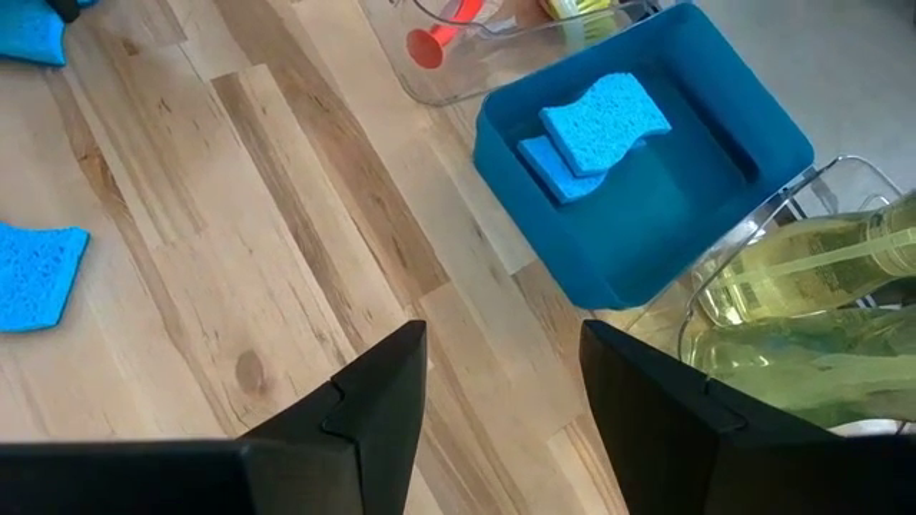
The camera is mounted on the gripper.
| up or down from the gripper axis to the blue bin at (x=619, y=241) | Down |
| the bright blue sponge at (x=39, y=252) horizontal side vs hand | Left |
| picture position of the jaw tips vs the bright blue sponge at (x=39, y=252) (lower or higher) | Lower |
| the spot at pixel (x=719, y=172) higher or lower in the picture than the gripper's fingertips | Higher |
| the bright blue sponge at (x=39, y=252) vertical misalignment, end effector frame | Down 4 centimetres |
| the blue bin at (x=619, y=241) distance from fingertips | 32 centimetres |
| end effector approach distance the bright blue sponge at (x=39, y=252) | 17 centimetres |
